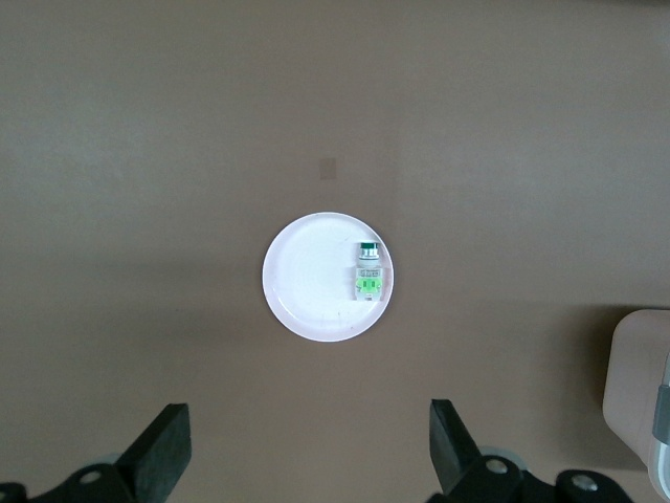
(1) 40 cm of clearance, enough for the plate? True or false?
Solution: true
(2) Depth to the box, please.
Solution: 51.3 cm
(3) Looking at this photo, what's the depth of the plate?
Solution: 58.6 cm
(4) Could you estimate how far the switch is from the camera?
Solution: 55.7 cm
